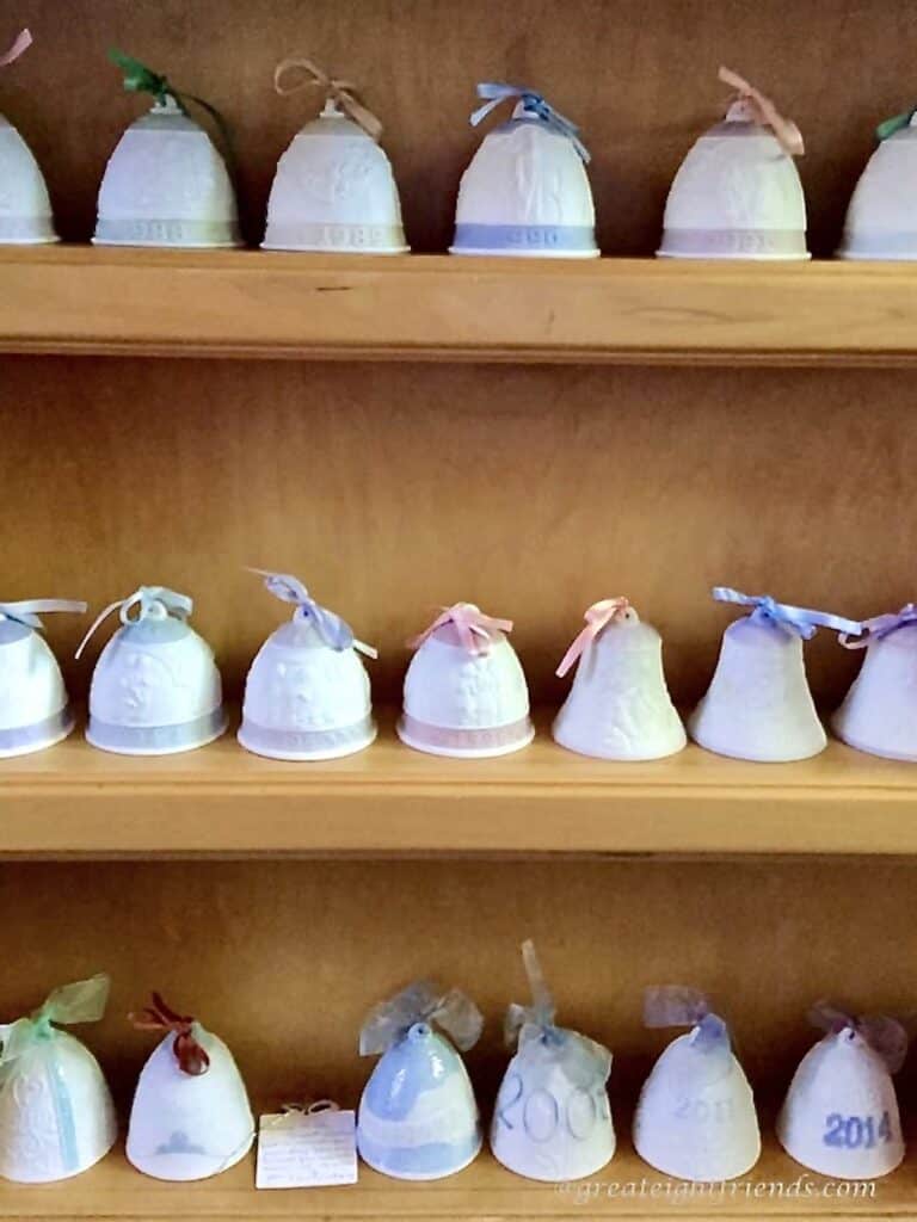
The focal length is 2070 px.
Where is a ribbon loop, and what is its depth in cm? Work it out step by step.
Pixel: (529, 107)
Edges: (478, 87), (589, 152)
Apparent span = √((589 - 478)² + (152 - 87)²) = 129 px
Actual span ≈ 6.4 cm
Distance = focal length × actual span / apparent span = 2070 × 6.4 / 129 = 102.7 cm
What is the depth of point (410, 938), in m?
1.20
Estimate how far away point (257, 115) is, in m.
1.08
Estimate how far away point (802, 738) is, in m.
1.09
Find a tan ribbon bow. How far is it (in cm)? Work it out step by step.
Pixel: (328, 88)
Edges: (281, 61), (382, 129)
Apparent span = √((382 - 281)² + (129 - 61)²) = 122 px
Actual span ≈ 6.2 cm
Distance = focal length × actual span / apparent span = 2070 × 6.2 / 122 = 105.2 cm
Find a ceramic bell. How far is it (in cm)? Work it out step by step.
Pixel: (552, 1093)
Edges: (529, 943), (561, 1182)
Apparent span = √((561 - 529)² + (1182 - 943)²) = 241 px
Actual span ≈ 13.5 cm
Distance = focal length × actual span / apparent span = 2070 × 13.5 / 241 = 116.0 cm
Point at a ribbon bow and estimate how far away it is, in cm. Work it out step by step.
Pixel: (787, 613)
Edges: (713, 593), (859, 633)
Apparent span = √((859 - 713)² + (633 - 593)²) = 151 px
Actual span ≈ 7.9 cm
Distance = focal length × actual span / apparent span = 2070 × 7.9 / 151 = 108.3 cm
